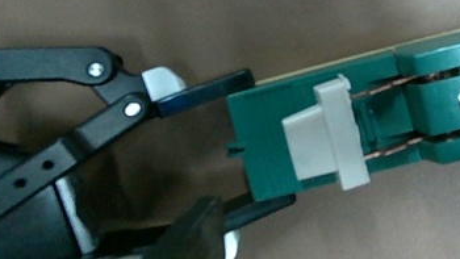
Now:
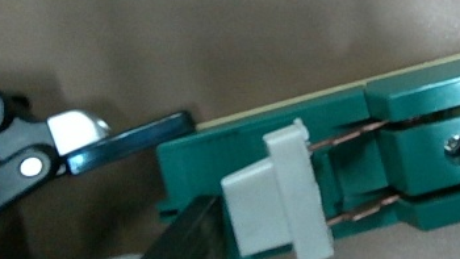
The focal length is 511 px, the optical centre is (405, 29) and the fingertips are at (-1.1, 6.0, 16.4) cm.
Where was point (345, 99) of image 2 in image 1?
[378, 59]
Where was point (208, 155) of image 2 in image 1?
[268, 103]
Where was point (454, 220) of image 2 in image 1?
out of view
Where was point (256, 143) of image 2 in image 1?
[306, 94]
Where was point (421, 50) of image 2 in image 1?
[440, 22]
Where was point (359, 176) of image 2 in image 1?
[390, 121]
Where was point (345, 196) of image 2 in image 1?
[377, 138]
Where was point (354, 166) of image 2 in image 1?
[385, 113]
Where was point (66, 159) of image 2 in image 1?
[157, 104]
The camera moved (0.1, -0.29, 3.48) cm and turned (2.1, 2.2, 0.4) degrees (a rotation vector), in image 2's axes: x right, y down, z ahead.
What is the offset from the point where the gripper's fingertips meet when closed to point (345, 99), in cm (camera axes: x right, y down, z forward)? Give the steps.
Same point in image 1: (378, 59)
Lens distortion: small
Corrected for the turn = (378, 59) rotated by (-2.1, -2.2, -0.4) degrees = (358, 78)
Shift in y = 78 - 99 = -21 px
Pixels from centre = 78 - 29 = 49 px
Depth = (focal length × move down - pixels from centre × move ahead) / shift = (511 × (-0.29) - 49 × 3.48) / (-21) = (-148.19 - 170.52) / (-21) = -318.71 / (-21) = 15.2 cm
Right of the camera = (x - centre x) × depth / focal length = (345 - 405) × 15.2 / 511 = -1.8 cm
Down from the camera = (y - centre y) × depth / focal length = (99 - 29) × 15.2 / 511 = 2.1 cm
Offset = (right, down, depth) - fingertips = (-1.8, 2.1, 15.2) - (-1.1, 6.0, 16.4) = (-0.7, -3.9, -1.2) cm
If I closed now, would that point be between the fingertips? no
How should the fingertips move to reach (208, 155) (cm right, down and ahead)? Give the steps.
Same point in image 1: (268, 103)
Lens distortion: small
Corrected for the turn = (268, 103) rotated by (-2.1, -2.2, -0.4) degrees = (246, 124)
Shift in x = 246 - 208 = 38 px
Pixels from centre = 246 - 405 = -159 px
Depth = (focal length × move right - pixels from centre × move ahead) / shift = (511 × 0.1 - (-159) × 3.48) / 38 = (51.1 - (-553.32)) / 38 = 604.42 / 38 = 15.9 cm
Right of the camera = (x - centre x) × depth / focal length = (208 - 405) × 15.9 / 511 = -6.1 cm
Down from the camera = (y - centre y) × depth / focal length = (155 - 29) × 15.9 / 511 = 3.9 cm
Offset = (right, down, depth) - fingertips = (-6.1, 3.9, 15.9) - (-1.1, 6.0, 16.4) = (-5.0, -2.1, -0.5) cm
If I closed now, would that point be between the fingertips? no
